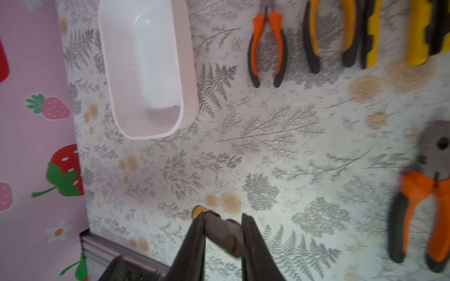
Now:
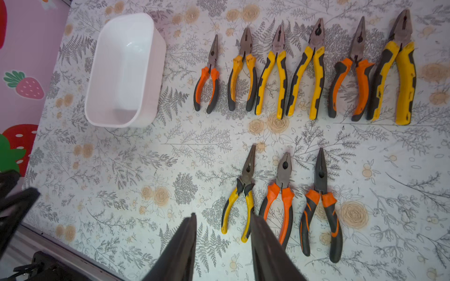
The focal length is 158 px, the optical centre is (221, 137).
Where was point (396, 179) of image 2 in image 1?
out of view
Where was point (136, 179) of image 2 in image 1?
[194, 186]
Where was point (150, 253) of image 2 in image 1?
[234, 262]
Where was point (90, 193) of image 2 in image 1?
[150, 207]
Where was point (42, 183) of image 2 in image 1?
[102, 201]
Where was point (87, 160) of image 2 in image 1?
[135, 173]
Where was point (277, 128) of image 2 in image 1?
[409, 83]
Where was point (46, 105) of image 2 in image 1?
[75, 123]
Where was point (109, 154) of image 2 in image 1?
[156, 163]
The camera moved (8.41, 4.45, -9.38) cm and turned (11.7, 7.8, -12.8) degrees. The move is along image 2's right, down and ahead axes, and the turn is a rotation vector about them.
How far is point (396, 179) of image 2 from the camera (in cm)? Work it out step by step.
Match in image 1: out of view, so can't triangulate
Estimated depth ≈ 24.4 cm
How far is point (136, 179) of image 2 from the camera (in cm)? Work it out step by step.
Match in image 1: (194, 186)
Lens distortion: small
Corrected for the turn = (194, 186) rotated by (-11.7, -7.8, 12.8) degrees = (152, 216)
Disparity in y = 216 - 179 = 37 px
Pixels from centre = 216 - 137 = 79 px
Depth = (focal length × move down - pixels from centre × move ahead) / disparity = (158 × 4.45 - 79 × (-9.38)) / 37 = (703.1 - (-741.02)) / 37 = 1444.12 / 37 = 39.0 cm
